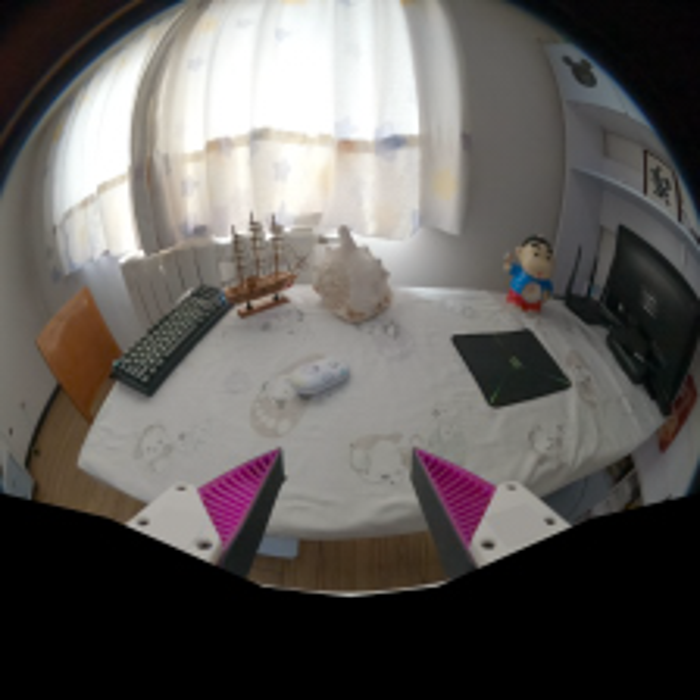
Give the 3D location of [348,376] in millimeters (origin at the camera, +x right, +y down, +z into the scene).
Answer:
(-3, 48, 474)

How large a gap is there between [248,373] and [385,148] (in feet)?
2.215

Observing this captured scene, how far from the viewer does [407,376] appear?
0.476 meters

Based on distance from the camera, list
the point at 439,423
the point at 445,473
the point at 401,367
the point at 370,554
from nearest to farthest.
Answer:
the point at 445,473 → the point at 439,423 → the point at 401,367 → the point at 370,554

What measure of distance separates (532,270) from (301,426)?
2.229 ft

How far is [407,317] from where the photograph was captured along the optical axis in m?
0.626

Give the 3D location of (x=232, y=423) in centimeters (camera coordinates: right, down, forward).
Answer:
(-18.0, 11.4, 38.2)

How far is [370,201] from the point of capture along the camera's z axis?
0.728 meters

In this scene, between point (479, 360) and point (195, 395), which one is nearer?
point (195, 395)

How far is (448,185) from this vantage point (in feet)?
2.305

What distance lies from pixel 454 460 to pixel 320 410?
0.707 feet

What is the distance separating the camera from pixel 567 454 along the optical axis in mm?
325

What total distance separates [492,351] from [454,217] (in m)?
0.478

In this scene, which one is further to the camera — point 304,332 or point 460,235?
point 460,235

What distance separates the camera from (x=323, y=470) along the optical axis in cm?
33.5

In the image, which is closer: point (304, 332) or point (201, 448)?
point (201, 448)

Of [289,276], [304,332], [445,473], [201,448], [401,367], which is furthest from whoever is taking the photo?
[289,276]

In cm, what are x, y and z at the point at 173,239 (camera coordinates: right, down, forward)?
(-59.3, -36.8, 71.7)

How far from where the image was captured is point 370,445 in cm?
36.8

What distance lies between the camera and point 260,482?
110 millimetres

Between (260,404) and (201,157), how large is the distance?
877 millimetres

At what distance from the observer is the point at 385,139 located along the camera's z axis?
1.911 ft

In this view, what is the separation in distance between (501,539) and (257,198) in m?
0.883
